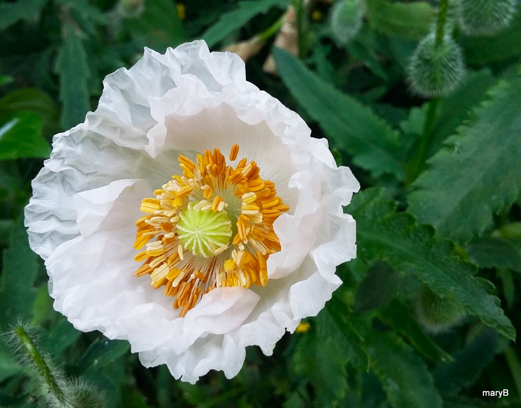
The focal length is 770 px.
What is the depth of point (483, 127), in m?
0.233
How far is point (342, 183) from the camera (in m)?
0.198
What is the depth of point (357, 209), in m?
0.222
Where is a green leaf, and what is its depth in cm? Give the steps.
Location: (422, 257)
Opposite edges: (352, 202), (515, 329)
Apparent size = √((515 − 352)² + (329 − 202)²) = 207 px
Physical size ≈ 5.5 cm
Distance from the camera = focal length × physical size / apparent size = 770 × 5.5 / 207 = 20.5 cm
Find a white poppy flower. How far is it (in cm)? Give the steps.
Location: (190, 215)
Opposite edges: (85, 119), (315, 315)
Apparent size = √((315 − 85)² + (315 − 119)²) = 302 px
Physical size ≈ 8.6 cm
Distance from the camera = focal length × physical size / apparent size = 770 × 8.6 / 302 = 21.9 cm
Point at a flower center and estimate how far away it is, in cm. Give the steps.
Location: (209, 229)
Opposite edges: (154, 288), (259, 169)
Apparent size = √((259 − 154)² + (288 − 169)²) = 159 px
Physical size ≈ 4.7 cm
Distance from the camera = focal length × physical size / apparent size = 770 × 4.7 / 159 = 22.8 cm
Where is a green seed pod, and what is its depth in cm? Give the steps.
Location: (435, 67)
Opposite edges: (421, 94), (451, 37)
Apparent size = √((451 − 421)² + (94 − 37)²) = 64 px
Physical size ≈ 2.1 cm
Distance from the camera = focal length × physical size / apparent size = 770 × 2.1 / 64 = 25.3 cm
